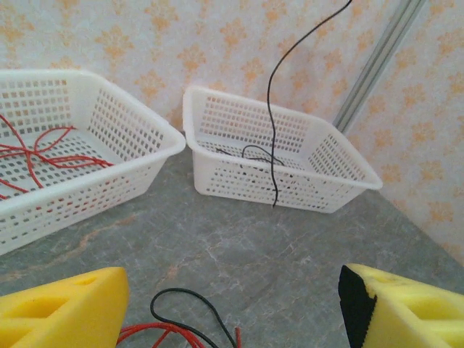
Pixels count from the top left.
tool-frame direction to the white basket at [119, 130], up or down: down
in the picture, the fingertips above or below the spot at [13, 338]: above
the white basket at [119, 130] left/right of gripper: left
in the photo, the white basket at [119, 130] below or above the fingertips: above
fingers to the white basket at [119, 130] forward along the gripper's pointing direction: 375 millimetres
